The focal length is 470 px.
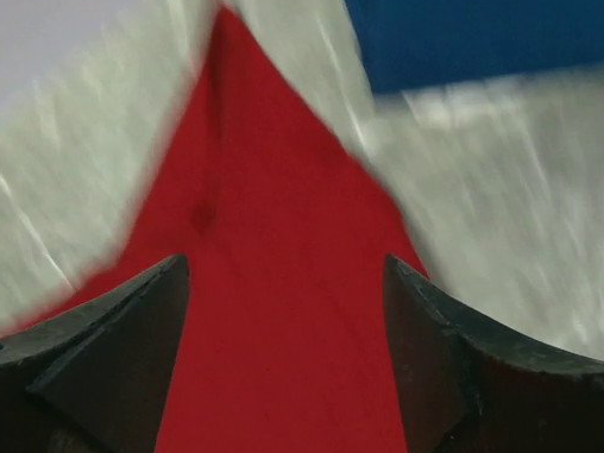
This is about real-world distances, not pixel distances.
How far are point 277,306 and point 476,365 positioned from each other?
0.286 meters

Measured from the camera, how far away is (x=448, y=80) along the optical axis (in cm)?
27.6

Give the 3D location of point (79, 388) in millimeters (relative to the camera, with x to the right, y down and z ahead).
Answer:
(-37, 27, 79)

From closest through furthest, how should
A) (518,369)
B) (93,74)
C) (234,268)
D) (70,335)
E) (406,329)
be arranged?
(518,369) → (70,335) → (406,329) → (234,268) → (93,74)

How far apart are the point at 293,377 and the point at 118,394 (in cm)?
26.5

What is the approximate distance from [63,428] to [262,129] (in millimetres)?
292

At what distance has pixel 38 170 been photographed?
1.344 feet

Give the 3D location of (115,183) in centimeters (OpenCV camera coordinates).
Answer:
(-15.6, -3.6, 38.9)

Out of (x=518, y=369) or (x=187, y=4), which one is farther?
(x=187, y=4)

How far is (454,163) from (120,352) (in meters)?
0.270

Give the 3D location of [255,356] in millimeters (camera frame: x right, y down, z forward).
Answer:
(-35, 97, 354)

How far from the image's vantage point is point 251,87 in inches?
13.68

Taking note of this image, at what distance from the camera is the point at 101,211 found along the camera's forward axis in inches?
15.52

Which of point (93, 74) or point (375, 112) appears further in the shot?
point (93, 74)

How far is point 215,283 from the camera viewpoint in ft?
1.192

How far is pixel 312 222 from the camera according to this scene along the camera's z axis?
34.0 centimetres

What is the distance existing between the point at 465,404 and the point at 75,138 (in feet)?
1.328

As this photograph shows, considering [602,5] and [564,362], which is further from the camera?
[602,5]

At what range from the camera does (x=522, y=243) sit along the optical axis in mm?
308

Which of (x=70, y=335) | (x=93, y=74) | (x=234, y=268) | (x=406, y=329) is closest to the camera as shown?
(x=70, y=335)

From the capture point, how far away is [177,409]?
14.84 inches

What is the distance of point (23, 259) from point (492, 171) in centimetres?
40.1

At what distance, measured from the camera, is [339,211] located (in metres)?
0.334
